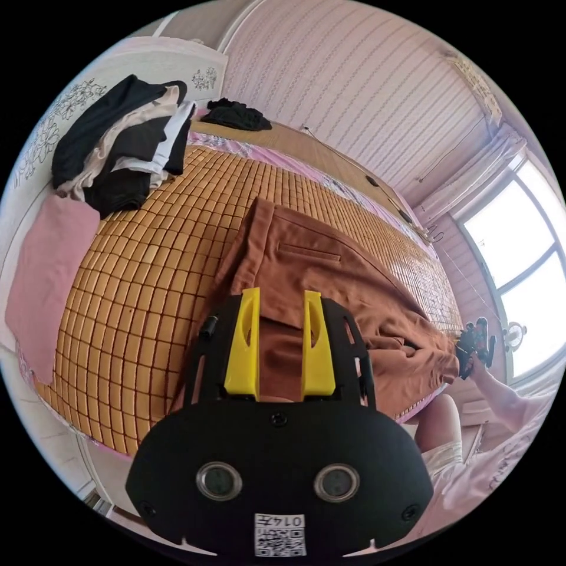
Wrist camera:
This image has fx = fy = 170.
Depth reading at point (217, 210)? In millimetres, please.
378
What's the camera's distance to point (220, 237)? In millimetres, please.
349
hey which is further back, point (144, 319) or point (382, 188)
point (382, 188)
